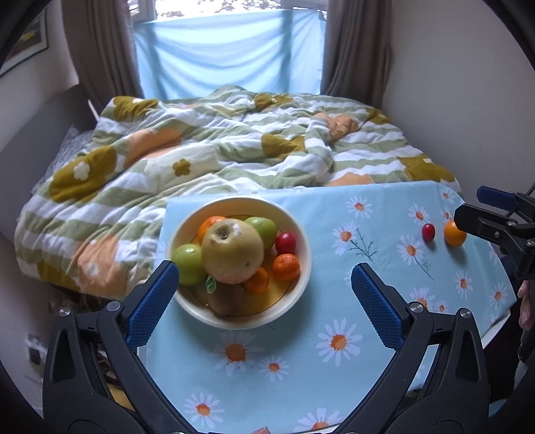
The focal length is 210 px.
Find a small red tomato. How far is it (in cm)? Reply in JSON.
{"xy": [285, 243], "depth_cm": 27.6}
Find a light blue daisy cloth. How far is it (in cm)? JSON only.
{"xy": [298, 373], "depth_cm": 18.7}
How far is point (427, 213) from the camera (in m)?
0.345
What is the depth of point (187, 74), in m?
1.161
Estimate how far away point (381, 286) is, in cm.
8.0
